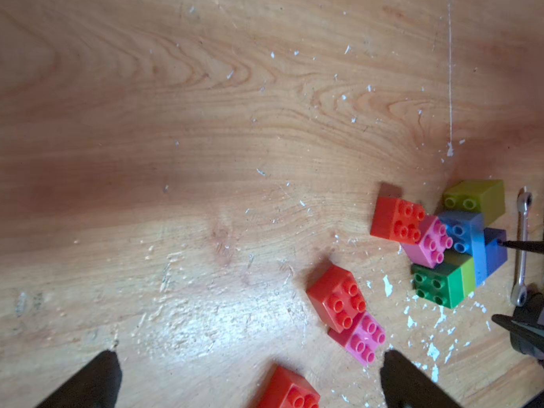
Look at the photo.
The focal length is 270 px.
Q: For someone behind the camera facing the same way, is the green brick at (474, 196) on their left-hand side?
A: no
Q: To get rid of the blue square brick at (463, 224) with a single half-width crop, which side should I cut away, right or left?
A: right
